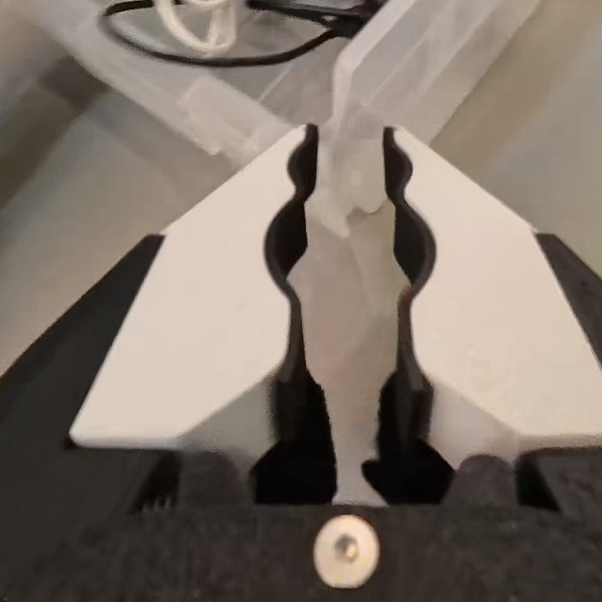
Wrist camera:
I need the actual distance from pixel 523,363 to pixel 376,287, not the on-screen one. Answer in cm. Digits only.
12.2
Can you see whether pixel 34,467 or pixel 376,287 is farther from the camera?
pixel 376,287
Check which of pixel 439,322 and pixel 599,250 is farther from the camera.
pixel 599,250
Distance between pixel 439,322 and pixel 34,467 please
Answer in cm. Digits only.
5.3
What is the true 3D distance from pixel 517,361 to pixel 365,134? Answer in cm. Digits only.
8.4
